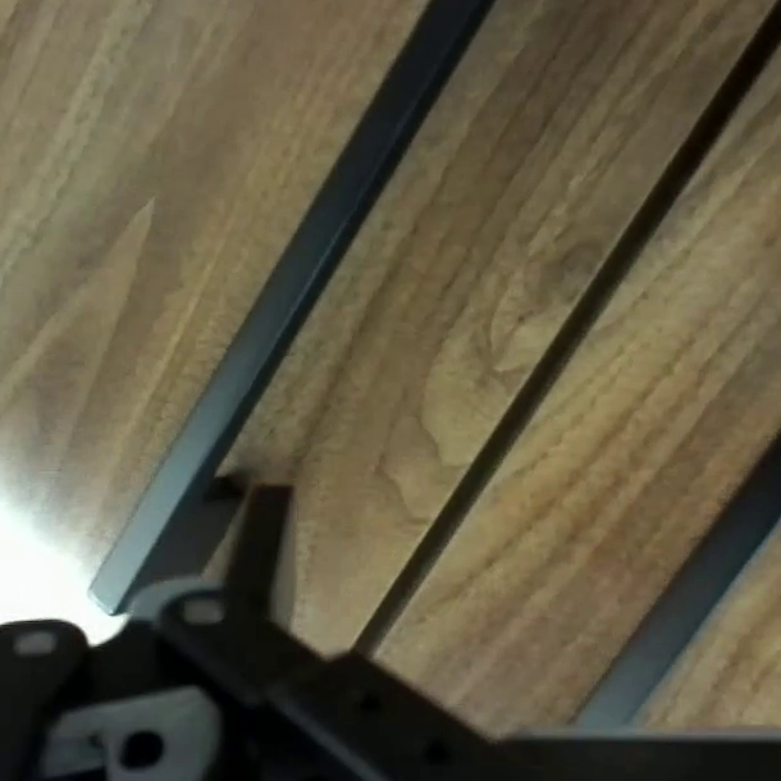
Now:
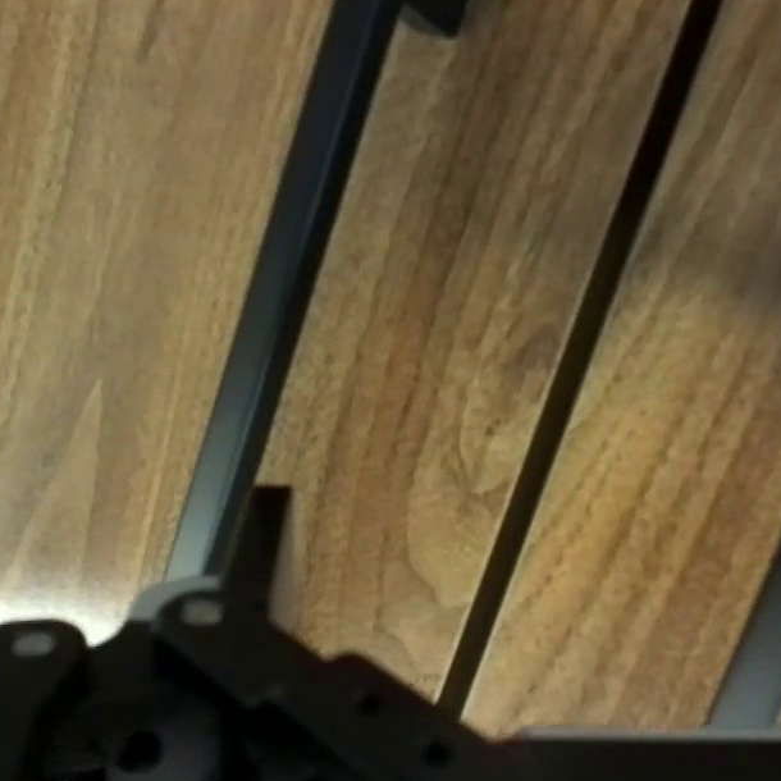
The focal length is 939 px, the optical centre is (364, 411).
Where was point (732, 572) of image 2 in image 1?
[701, 476]
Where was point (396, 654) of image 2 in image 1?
[390, 495]
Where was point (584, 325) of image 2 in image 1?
[627, 245]
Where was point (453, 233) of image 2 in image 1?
[529, 138]
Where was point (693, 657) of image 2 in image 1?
[651, 539]
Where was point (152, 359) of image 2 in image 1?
[212, 190]
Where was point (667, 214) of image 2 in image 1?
[723, 165]
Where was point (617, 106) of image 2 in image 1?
[703, 61]
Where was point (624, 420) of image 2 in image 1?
[641, 333]
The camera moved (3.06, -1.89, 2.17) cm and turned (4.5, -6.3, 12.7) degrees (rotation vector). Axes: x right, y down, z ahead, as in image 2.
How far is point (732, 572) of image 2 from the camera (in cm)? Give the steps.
Match in image 1: (701, 476)
Lens distortion: small
With the camera's turn undone = (701, 476) rotated by (-4.5, 6.3, -12.7) degrees = (839, 463)
Disparity in y = 463 - 572 = -109 px
Pixels from centre = 463 - 411 = 52 px
Depth = (focal length * move down - pixels from centre * move ahead) / disparity = (939 * (-1.89) - 52 * 2.17) / (-109) = (-1774.71 - 112.84) / (-109) = -1887.55 / (-109) = 17.3 cm
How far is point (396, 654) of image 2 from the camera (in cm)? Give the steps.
Match in image 1: (390, 495)
Lens distortion: small
With the camera's turn undone = (390, 495) rotated by (-4.5, 6.3, -12.7) degrees = (521, 551)
Disparity in x = 521 - 396 = 125 px
Pixels from centre = 521 - 364 = 157 px
Depth = (focal length * move right - pixels from centre * move ahead) / disparity = (939 * 3.06 - 157 * 2.17) / 125 = (2873.34 - 340.69) / 125 = 2532.65 / 125 = 20.3 cm
